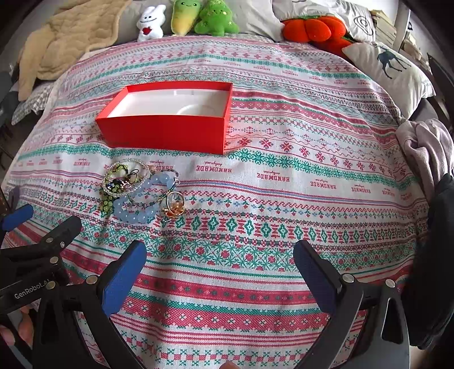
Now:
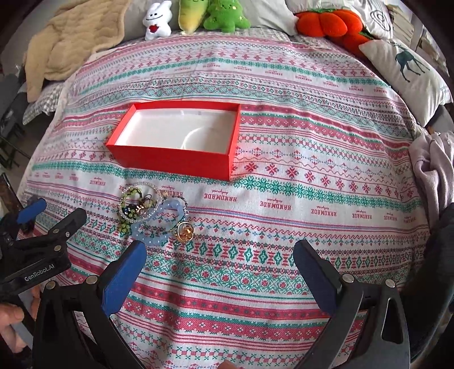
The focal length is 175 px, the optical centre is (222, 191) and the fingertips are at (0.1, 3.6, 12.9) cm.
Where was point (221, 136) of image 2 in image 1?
[214, 111]
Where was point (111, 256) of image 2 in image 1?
[88, 238]
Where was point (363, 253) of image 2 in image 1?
[369, 226]
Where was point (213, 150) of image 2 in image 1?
[207, 115]
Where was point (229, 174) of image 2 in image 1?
[223, 148]
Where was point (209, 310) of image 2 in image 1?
[207, 298]
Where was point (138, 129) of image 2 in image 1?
[129, 109]
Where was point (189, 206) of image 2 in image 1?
[179, 179]
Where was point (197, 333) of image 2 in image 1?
[193, 329]
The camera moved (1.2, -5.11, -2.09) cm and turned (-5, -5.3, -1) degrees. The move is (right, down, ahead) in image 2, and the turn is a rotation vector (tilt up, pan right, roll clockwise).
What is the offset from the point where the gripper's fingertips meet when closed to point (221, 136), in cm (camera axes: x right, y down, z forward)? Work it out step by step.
Same point in image 1: (214, 111)
Lens distortion: too large to triangulate
Depth: about 22.0 cm
Right of the camera: about -0.1 cm
Down from the camera: about -7.2 cm
From the fingertips = (right, down, depth) - fingertips = (-0.1, -7.2, 22.0) - (0.1, 3.6, 12.9) = (-0.2, -10.8, 9.1) cm
Would closing now pinch that exact spot? no
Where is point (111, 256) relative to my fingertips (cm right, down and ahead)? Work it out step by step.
Same point in image 1: (88, 238)
Lens distortion: too large to triangulate
Depth: about 19.1 cm
Right of the camera: about -15.1 cm
Down from the camera: about 8.9 cm
From the fingertips = (right, down, depth) - fingertips = (-15.1, 8.9, 19.1) - (0.1, 3.6, 12.9) = (-15.2, 5.3, 6.2) cm
Would closing now pinch that exact spot? no
